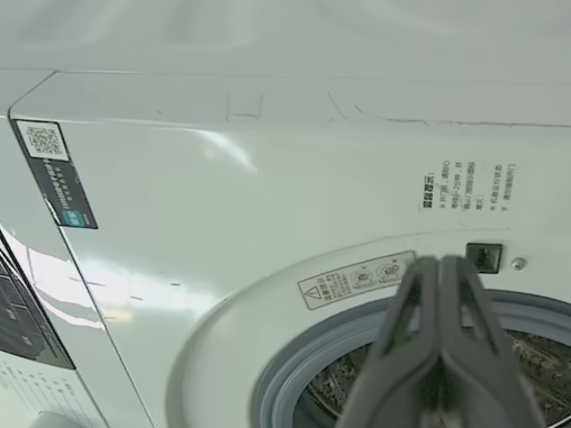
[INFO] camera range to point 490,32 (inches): 14.4
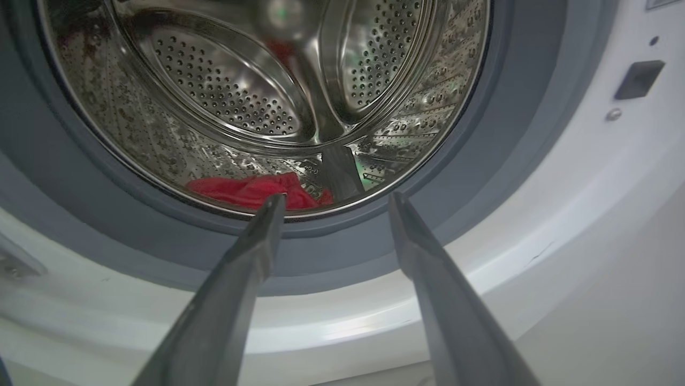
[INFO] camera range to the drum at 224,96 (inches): 19.9
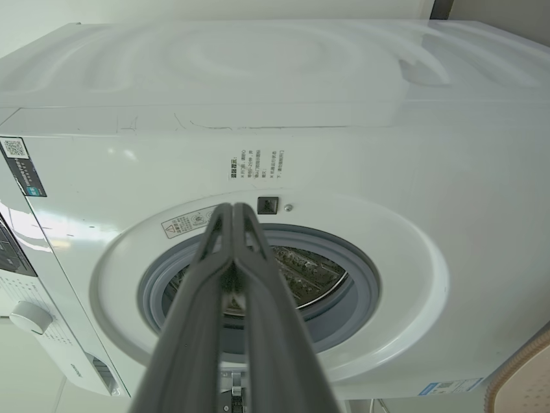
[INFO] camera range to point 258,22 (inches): 25.7
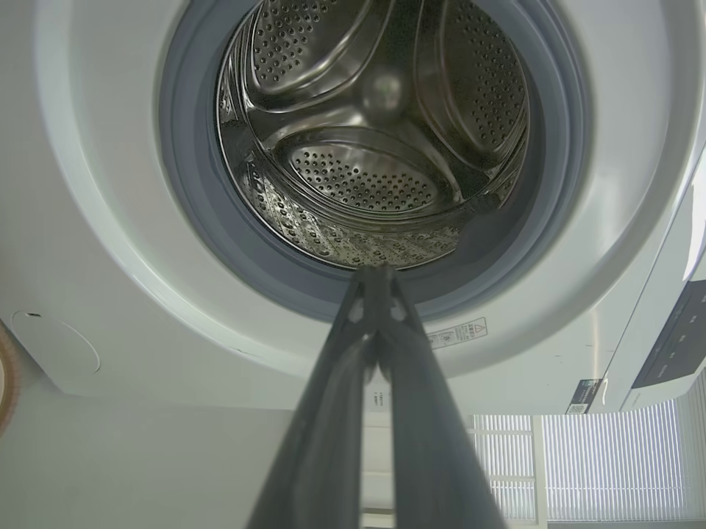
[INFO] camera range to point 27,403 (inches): 20.0
